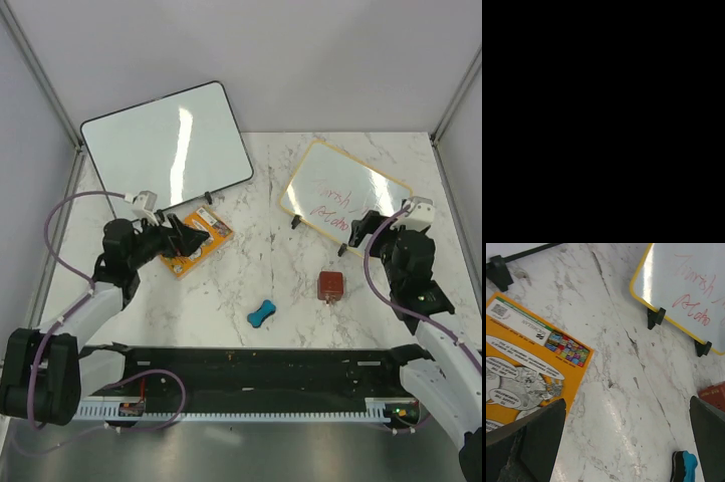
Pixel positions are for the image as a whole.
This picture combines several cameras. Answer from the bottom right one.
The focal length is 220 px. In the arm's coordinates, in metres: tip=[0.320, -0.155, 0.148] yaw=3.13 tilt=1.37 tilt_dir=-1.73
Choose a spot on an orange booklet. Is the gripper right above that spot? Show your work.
Orange booklet: pixel (511, 369)
Going straight down, the gripper lands at: (559, 433)
Gap right in the image ≈ -0.068 m
Gap up in the image ≈ 0.054 m
Image right, in the arm's axes = (cos(yaw), sin(yaw)) = (cos(3.13), sin(3.13)) = (-1.000, 0.012)
Image up, in the arm's axes = (-sin(yaw), cos(yaw)) = (-0.012, -1.000)
Move = gap right × image right + gap up × image up = -0.068 × (-1.000, 0.012) + 0.054 × (-0.012, -1.000) = (0.067, -0.055) m
New position = tip + move = (0.320, -0.155) + (0.067, -0.055) = (0.387, -0.210) m
Length of the move = √(0.067² + (-0.055)²) = 0.087 m
Lined up (within 0.02 m)? 0.087 ≥ 0.02, so no
